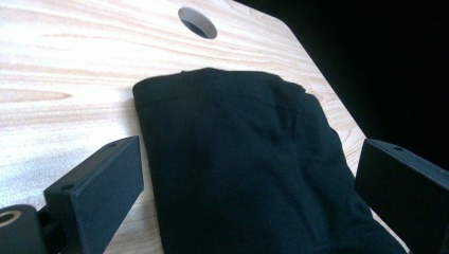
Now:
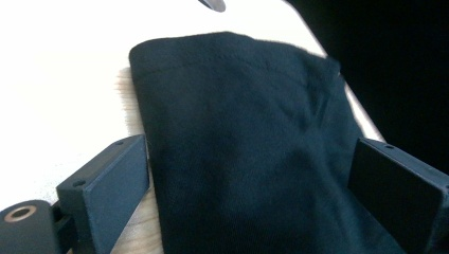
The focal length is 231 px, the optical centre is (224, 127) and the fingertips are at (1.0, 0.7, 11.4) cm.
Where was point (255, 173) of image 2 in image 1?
[225, 179]
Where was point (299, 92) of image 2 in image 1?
[269, 112]
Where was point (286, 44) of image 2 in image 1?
[257, 74]
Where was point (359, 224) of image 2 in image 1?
[327, 219]
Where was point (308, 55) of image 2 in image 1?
[276, 81]
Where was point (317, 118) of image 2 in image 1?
[287, 132]
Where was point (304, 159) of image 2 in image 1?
[269, 166]
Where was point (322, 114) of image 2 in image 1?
[293, 128]
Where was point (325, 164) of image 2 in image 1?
[298, 169]
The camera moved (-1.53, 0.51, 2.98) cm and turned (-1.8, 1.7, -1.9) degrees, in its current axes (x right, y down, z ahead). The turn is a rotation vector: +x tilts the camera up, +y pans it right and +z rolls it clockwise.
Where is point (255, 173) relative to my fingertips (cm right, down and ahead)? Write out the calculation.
Match in image 1: (225, 179)
Lens distortion: small
Without the rotation = (225, 179) rotated by (1.8, -1.7, 1.9) degrees = (217, 171)
Disparity in x = 217 − 255 = -38 px
Pixels from centre = 217 − 224 = -7 px
Depth = (focal length × move right − pixels from centre × move ahead) ÷ disparity = (231 × (-1.53) − (-7) × 2.98) ÷ (-38) = (-353.43 − (-20.86)) ÷ (-38) = -332.57 ÷ (-38) = 8.8 cm
Right of the camera = (x − centre x) × depth ÷ focal length = (255 − 224) × 8.8 ÷ 231 = 1.2 cm
Down from the camera = (y − centre y) × depth ÷ focal length = (173 − 127) × 8.8 ÷ 231 = 1.8 cm
Offset = (right, down, depth) − fingertips = (1.2, 1.8, 8.8) − (1.0, 0.7, 11.4) = (0.2, 1.1, -2.6) cm
Between the fingers? maybe
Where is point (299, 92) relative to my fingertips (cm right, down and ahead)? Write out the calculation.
Match in image 1: (269, 112)
Lens distortion: small
Without the rotation = (269, 112) rotated by (1.8, -1.7, 1.9) degrees = (263, 106)
Disparity in x = 263 − 299 = -36 px
Pixels from centre = 263 − 224 = 39 px
Depth = (focal length × move right − pixels from centre × move ahead) ÷ disparity = (231 × (-1.53) − 39 × 2.98) ÷ (-36) = (-353.43 − 116.22) ÷ (-36) = -469.65 ÷ (-36) = 13.0 cm
Right of the camera = (x − centre x) × depth ÷ focal length = (299 − 224) × 13.0 ÷ 231 = 4.2 cm
Down from the camera = (y − centre y) × depth ÷ focal length = (92 − 127) × 13.0 ÷ 231 = -2.0 cm
Offset = (right, down, depth) − fingertips = (4.2, -2.0, 13.0) − (1.0, 0.7, 11.4) = (3.2, -2.7, 1.6) cm
Between the fingers? no
